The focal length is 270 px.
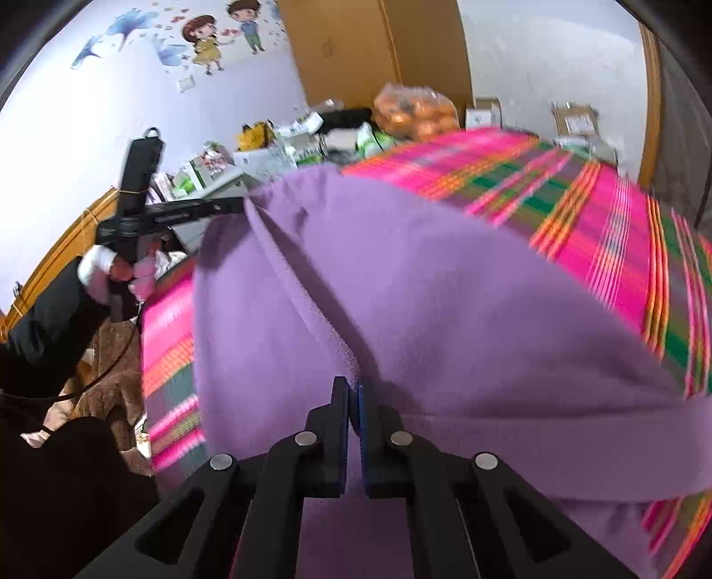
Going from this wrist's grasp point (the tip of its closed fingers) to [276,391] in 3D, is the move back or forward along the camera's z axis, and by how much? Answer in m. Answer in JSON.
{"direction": "forward", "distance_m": 0.028}

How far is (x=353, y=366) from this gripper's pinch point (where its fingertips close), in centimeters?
1.1

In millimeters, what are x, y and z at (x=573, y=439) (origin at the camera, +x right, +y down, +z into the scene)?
(116, 67, 99)

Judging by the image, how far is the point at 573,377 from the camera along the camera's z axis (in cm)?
11.7

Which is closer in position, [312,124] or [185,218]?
[185,218]

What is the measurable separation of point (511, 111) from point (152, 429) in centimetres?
165.1

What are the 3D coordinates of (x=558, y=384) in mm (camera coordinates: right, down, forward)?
(114, 40, 119)

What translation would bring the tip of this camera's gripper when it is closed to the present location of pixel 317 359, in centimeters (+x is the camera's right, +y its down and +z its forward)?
(-2.3, -0.8, 3.5)

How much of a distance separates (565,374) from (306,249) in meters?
0.218

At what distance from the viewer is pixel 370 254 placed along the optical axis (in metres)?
0.208

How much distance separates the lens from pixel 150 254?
24.5 cm

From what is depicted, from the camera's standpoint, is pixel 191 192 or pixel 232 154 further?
pixel 232 154

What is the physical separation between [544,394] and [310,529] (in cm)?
14.0

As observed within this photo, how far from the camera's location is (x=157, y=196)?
100.4 cm

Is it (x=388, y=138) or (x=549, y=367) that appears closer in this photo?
(x=549, y=367)

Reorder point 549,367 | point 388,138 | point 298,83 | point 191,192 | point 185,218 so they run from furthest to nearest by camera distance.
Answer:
1. point 298,83
2. point 191,192
3. point 388,138
4. point 185,218
5. point 549,367

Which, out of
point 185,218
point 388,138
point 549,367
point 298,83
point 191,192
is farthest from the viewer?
point 298,83

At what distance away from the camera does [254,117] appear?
1.244m

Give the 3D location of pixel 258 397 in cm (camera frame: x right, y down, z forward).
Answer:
(-5.8, 5.2, 15.7)

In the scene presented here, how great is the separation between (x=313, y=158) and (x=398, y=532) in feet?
2.881

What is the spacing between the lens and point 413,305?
16.7 cm

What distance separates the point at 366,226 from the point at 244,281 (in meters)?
0.116

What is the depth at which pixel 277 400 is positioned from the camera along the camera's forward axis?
0.153 meters

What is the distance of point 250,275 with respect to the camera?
226 millimetres

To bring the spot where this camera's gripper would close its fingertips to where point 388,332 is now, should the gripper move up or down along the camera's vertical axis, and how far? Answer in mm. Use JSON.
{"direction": "up", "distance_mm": 25}

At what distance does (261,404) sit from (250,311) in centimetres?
7.8

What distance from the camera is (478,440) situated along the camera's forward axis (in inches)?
4.47
